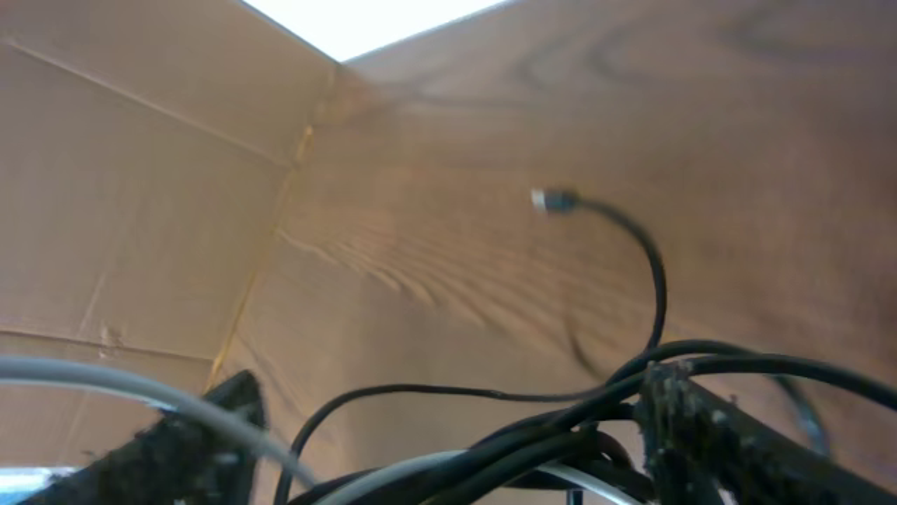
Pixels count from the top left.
The lateral move that lines the hand up with the small plug is 3 inches right.
Along the tool axis, the small plug sits beyond the tool tip by 11 inches.
